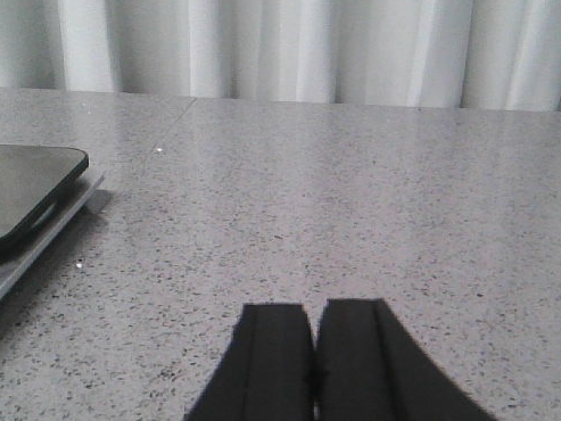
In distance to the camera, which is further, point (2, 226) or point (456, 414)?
point (2, 226)

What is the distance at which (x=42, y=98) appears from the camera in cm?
65.8

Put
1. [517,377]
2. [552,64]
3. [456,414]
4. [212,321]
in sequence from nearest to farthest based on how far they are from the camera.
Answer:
[456,414] → [517,377] → [212,321] → [552,64]

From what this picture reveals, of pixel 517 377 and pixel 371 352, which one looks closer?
pixel 371 352

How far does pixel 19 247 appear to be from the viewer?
0.295 metres

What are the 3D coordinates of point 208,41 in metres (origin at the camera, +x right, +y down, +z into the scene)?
(-0.084, -0.198, 0.656)

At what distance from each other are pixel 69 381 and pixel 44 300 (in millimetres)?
65

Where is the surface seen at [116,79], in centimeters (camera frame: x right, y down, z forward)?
(-19.8, -15.9, 68.5)

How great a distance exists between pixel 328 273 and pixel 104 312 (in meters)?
0.120

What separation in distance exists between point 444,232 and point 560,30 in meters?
0.410

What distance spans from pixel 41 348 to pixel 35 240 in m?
0.068

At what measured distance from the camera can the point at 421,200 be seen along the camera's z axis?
16.33 inches

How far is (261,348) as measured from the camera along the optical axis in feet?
0.294

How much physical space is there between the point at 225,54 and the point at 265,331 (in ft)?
2.018

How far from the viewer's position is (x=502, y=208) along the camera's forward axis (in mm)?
405

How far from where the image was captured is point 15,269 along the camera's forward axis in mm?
278

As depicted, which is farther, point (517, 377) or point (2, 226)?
point (2, 226)

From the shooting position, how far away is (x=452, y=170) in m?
0.477

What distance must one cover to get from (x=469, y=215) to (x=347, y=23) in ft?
1.140

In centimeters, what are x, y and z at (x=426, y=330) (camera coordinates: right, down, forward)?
(7.1, 5.8, 27.3)

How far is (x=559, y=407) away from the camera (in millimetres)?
229

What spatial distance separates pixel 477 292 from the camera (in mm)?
304

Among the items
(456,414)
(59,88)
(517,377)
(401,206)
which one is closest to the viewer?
(456,414)
